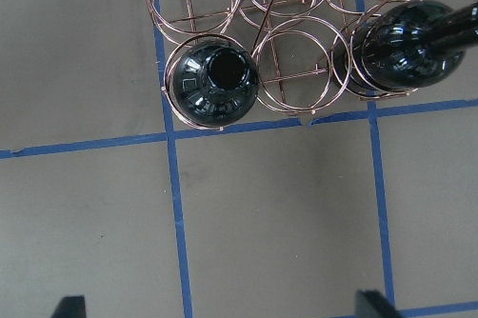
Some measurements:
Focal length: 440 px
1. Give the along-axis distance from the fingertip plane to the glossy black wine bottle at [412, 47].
19.2 centimetres in the pointing direction.
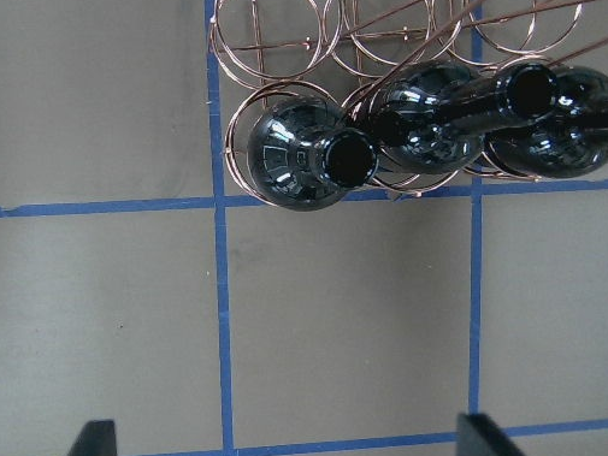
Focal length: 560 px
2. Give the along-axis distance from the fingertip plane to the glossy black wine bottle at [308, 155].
12.9 centimetres in the pointing direction.
